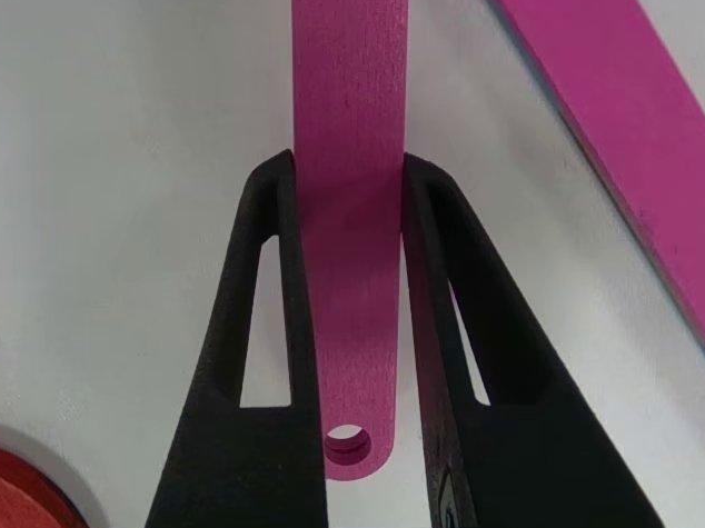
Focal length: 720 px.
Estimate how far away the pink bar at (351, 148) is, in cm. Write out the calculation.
Physical size ≈ 1.8 cm
Edges: (293, 148), (404, 148)
Size in the image = 404 - 293 = 111 px
Depth = focal length × physical size / size in the image = 720 × 1.8 / 111 = 11.7 cm
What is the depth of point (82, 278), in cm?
14.9
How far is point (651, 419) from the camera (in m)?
0.15
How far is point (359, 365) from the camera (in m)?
0.13
